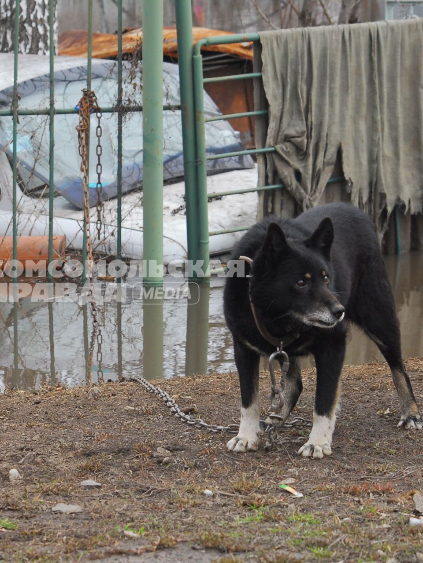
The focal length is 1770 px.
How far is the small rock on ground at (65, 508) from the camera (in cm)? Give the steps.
Endpoints: (51, 507), (83, 510)
True size ≈ 11.9 cm
Size in the image = sqrt((83 - 51)^2 + (510 - 507)^2) = 32 px
Depth = focal length * true size / size in the image = 1770 * 11.9 / 32 = 658.2 cm
